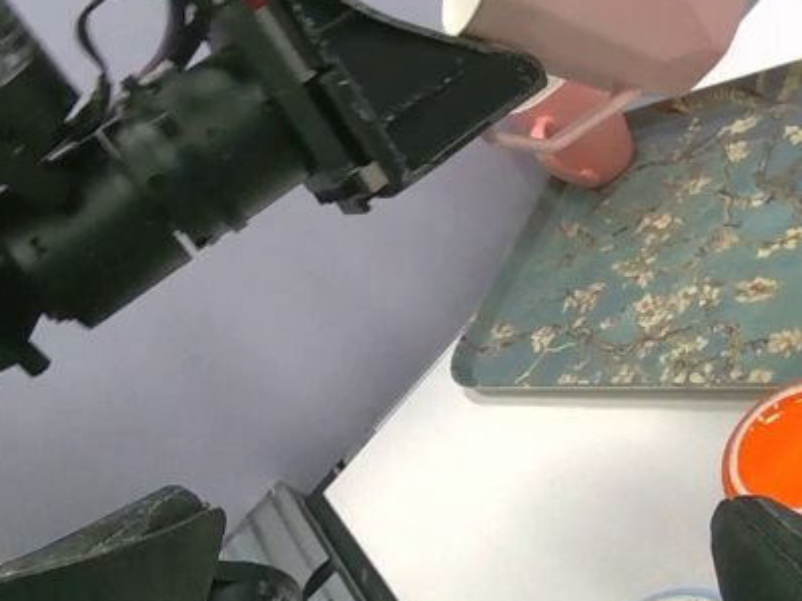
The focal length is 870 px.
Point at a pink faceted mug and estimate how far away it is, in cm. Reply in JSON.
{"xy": [616, 1], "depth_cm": 32.5}
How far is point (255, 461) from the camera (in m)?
0.791
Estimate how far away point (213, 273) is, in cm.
71.2
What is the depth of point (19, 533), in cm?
71.7
